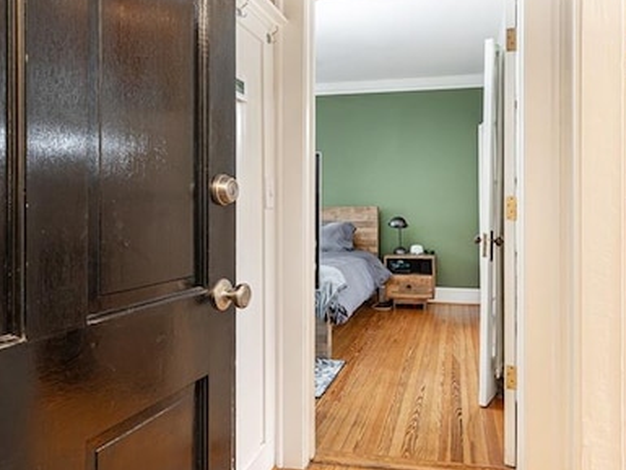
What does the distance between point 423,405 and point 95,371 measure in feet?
8.73

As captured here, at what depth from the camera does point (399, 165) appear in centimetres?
624

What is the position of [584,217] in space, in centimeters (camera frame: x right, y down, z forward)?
(96, -7, 191)

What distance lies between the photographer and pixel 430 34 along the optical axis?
4.44 meters

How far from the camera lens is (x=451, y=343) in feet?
14.7

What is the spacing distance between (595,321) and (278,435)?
1.35 meters

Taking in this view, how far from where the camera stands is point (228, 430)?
115cm

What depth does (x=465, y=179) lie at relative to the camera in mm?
5992

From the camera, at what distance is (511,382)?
2.33 m

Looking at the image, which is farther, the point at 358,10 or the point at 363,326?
the point at 363,326

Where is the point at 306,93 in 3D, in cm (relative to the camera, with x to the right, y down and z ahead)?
(-3, -61, 227)

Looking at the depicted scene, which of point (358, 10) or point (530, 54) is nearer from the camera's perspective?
point (530, 54)

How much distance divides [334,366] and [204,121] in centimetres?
307

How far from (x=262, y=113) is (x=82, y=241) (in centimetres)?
152

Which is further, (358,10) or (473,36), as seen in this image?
(473,36)

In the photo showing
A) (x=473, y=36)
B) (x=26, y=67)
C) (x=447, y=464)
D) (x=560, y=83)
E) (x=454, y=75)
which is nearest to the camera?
(x=26, y=67)

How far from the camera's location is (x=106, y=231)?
0.78 meters

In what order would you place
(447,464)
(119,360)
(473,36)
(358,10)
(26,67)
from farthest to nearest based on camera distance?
1. (473,36)
2. (358,10)
3. (447,464)
4. (119,360)
5. (26,67)

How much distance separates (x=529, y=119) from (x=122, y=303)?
1.77 meters

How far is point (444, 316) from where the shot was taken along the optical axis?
18.2 ft

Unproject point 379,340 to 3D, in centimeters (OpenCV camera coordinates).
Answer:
(56, 87, 459)

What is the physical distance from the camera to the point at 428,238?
20.4ft

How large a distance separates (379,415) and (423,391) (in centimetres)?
51
